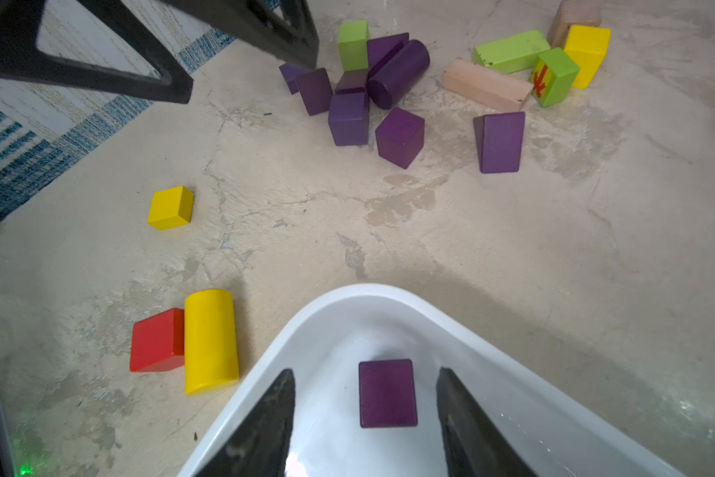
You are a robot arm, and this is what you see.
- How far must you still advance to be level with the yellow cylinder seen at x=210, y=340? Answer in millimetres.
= 61
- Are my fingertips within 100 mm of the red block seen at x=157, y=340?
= Nope.
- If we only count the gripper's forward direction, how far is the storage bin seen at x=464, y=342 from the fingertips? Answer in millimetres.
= 20
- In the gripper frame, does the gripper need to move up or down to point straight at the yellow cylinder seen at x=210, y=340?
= down
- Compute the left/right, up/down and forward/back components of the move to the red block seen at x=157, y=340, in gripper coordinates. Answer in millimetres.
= left 136, down 45, forward 62
